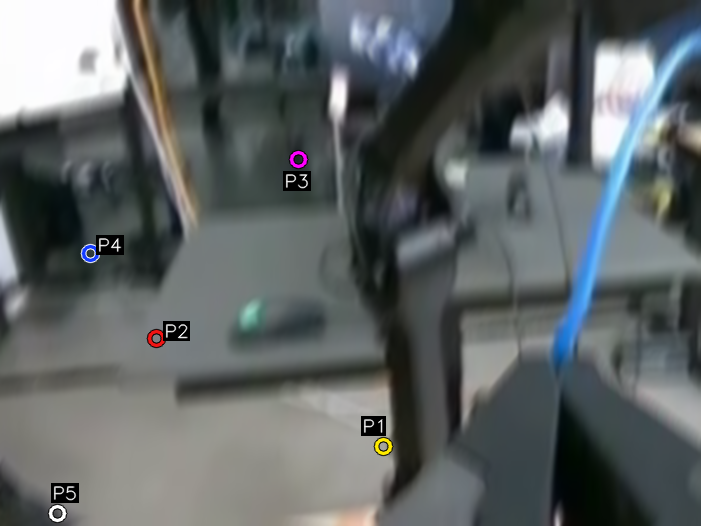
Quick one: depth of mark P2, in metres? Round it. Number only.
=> 1.1
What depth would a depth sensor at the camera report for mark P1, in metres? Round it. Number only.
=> 2.3
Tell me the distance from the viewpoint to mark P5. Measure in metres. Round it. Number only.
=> 0.7
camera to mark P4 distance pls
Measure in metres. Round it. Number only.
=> 3.5
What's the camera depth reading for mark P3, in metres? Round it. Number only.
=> 3.7
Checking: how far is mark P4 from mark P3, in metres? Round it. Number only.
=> 1.0
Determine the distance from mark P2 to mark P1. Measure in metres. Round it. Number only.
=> 1.4
